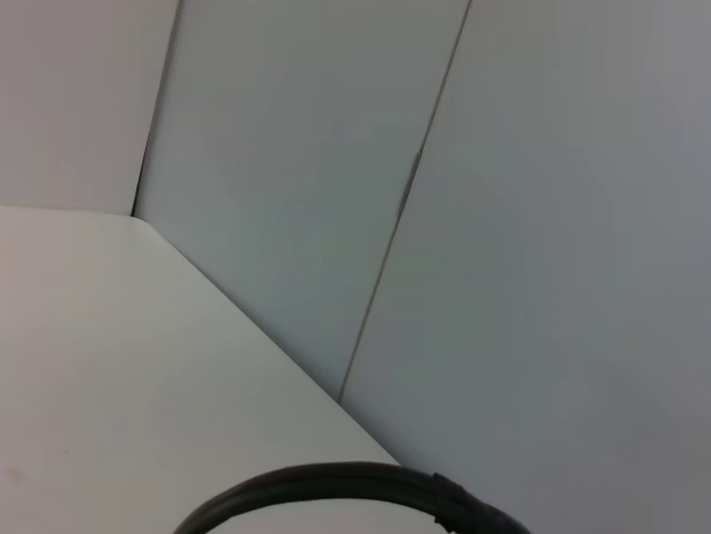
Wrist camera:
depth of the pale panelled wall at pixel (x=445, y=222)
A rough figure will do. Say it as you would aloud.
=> Four hundred fifty-three millimetres.
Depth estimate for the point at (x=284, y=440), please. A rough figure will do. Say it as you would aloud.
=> Four hundred fifty-nine millimetres.
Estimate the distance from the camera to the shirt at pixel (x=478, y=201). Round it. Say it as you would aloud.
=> Not in frame.
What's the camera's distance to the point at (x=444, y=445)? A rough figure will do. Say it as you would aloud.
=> Four hundred fifty-eight millimetres.
